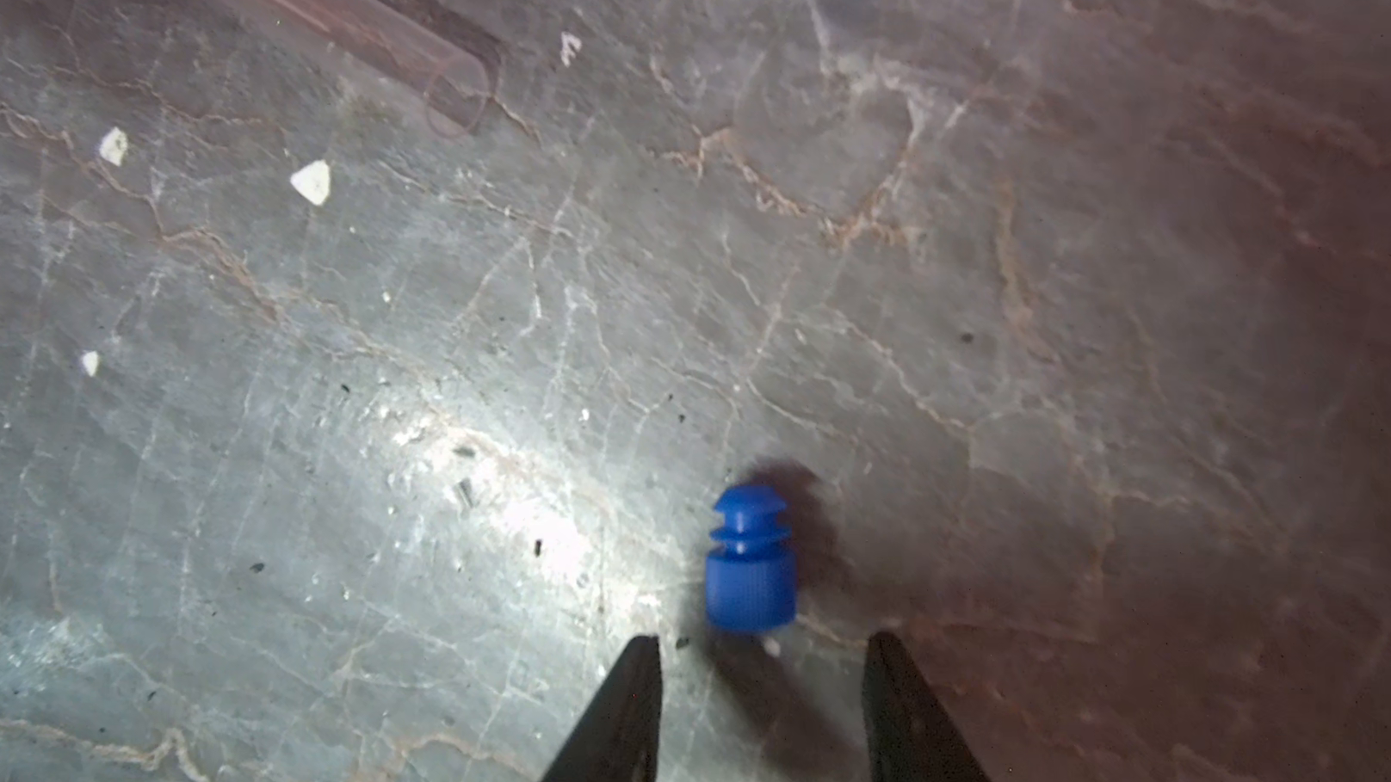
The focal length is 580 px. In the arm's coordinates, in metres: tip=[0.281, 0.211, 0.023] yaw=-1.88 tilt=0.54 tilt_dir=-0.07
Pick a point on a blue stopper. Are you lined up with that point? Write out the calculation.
Blue stopper: pixel (750, 577)
Where the gripper would land: (769, 645)
Gap right in the image: about -0.002 m
Gap up in the image: about 0.015 m
Image right, in the arm's axes = (cos(yaw), sin(yaw)) = (cos(-1.88), sin(-1.88)) = (-0.304, -0.953)
Image up, in the arm's axes = (-sin(yaw), cos(yaw)) = (0.953, -0.304)
Move = gap right * image right + gap up * image up = -0.002 * (-0.304, -0.953) + 0.015 * (0.953, -0.304) = (0.015, -0.003) m
Target = tip + move = (0.281, 0.211) + (0.015, -0.003) = (0.296, 0.208) m
Length of the move = sqrt(0.015^2 + (-0.003)^2) = 0.015 m
Lined up (within 0.02 m)? 0.015 < 0.02, so yes
